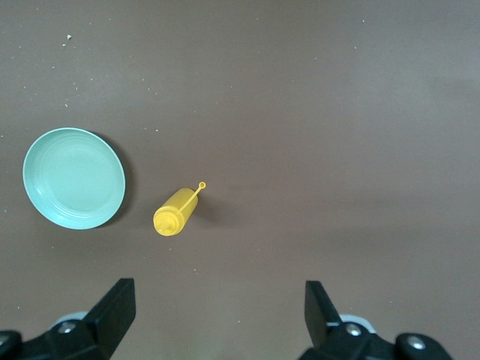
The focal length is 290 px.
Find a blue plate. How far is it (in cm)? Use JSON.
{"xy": [73, 176], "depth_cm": 57.1}
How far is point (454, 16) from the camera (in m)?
0.507
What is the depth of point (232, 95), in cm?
54.0
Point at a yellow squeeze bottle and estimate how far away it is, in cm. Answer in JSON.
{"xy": [170, 217], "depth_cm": 42.5}
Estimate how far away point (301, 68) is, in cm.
52.8
